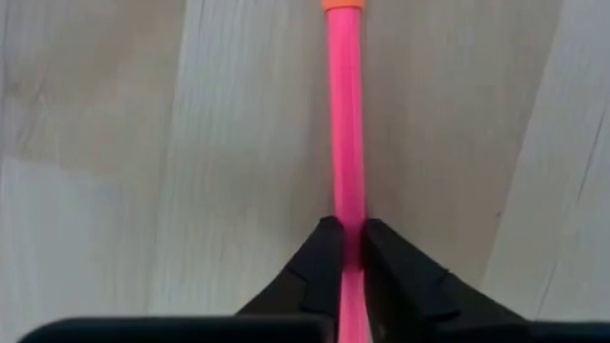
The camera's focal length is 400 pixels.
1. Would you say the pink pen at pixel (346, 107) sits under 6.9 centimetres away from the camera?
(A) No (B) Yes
A
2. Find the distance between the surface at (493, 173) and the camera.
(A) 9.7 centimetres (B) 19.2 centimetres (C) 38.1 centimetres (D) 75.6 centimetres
A
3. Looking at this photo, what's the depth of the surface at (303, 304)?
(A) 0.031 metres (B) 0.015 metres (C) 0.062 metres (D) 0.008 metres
C
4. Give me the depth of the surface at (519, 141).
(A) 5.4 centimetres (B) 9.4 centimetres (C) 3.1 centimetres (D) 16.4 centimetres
B
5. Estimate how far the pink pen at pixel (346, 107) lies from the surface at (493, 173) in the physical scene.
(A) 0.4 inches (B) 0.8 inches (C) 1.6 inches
C
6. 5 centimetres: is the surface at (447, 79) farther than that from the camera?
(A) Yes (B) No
A
